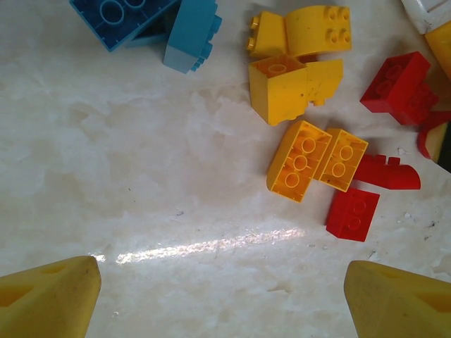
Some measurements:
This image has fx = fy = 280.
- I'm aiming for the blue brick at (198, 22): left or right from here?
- Left, that's it.
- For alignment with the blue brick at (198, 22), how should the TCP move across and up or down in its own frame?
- Move the gripper 0.6 in to the left and 3.1 in up.
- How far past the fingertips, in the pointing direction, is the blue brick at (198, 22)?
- 4.1 in ahead.
